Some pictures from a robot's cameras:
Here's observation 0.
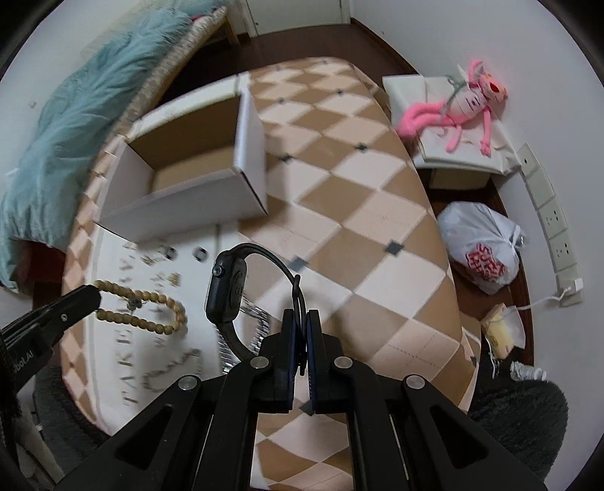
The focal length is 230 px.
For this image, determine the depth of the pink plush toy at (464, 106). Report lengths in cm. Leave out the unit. 45
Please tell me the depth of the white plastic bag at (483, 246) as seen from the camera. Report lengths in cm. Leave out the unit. 43
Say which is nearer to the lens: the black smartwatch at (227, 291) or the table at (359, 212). black smartwatch
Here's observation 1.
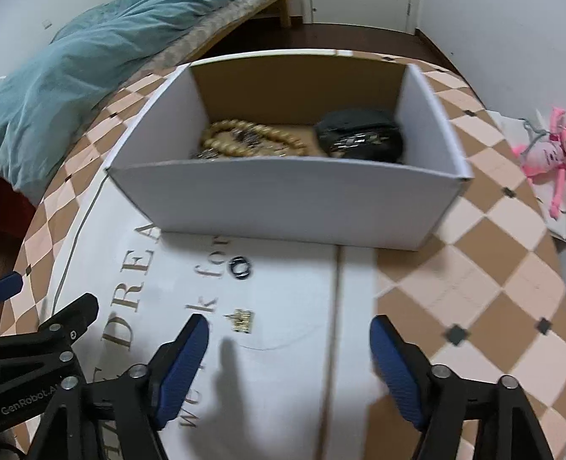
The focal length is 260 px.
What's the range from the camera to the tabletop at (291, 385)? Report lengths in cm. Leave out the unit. 12
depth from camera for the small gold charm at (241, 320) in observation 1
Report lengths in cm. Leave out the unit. 14
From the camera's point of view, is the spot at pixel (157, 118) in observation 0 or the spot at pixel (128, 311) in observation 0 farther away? spot at pixel (157, 118) in observation 0
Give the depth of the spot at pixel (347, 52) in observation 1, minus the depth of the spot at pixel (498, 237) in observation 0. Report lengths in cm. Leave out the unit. -12
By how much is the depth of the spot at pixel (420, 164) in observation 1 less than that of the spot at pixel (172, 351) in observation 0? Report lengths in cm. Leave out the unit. 5
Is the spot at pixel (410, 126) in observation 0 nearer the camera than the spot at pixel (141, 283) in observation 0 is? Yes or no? no
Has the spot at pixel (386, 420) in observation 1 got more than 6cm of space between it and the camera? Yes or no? yes
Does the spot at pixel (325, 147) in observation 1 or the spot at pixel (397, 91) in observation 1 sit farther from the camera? spot at pixel (397, 91) in observation 1
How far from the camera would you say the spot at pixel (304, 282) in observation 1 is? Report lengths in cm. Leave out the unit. 15
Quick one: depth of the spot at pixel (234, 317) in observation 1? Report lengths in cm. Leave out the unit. 14
